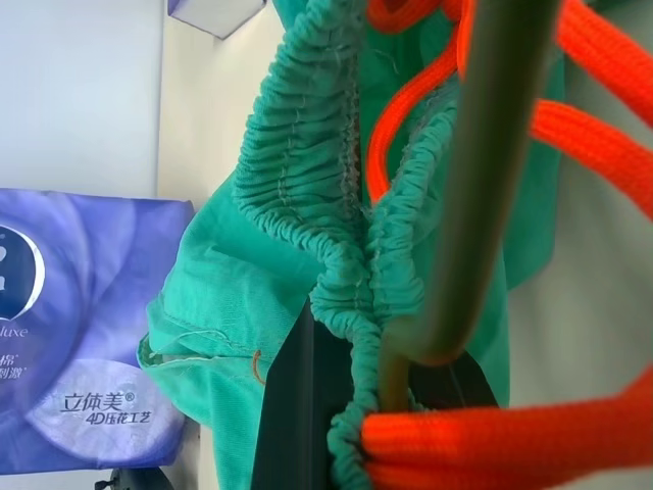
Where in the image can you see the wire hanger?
[480, 184]

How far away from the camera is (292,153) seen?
8.3 cm

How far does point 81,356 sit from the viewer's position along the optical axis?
0.343m

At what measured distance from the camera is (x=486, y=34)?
0.143 ft

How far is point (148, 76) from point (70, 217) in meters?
0.298

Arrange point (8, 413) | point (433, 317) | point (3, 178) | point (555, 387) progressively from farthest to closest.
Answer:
1. point (3, 178)
2. point (8, 413)
3. point (555, 387)
4. point (433, 317)

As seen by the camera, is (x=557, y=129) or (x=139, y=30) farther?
(x=139, y=30)

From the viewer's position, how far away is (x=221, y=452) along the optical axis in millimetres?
128

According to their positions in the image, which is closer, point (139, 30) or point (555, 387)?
point (555, 387)

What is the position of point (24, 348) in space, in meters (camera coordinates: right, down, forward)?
(-0.256, 0.087, 0.335)

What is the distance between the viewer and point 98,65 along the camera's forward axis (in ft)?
1.729

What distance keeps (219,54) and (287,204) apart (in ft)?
1.356

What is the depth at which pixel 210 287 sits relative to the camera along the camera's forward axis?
0.434ft

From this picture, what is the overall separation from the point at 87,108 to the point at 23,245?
24.3 centimetres

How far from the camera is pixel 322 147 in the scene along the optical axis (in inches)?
3.29

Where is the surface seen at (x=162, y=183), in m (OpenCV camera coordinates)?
(-0.223, -0.086, 0.543)

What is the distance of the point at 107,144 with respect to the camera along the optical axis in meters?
0.516

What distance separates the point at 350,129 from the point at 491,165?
4.2 centimetres
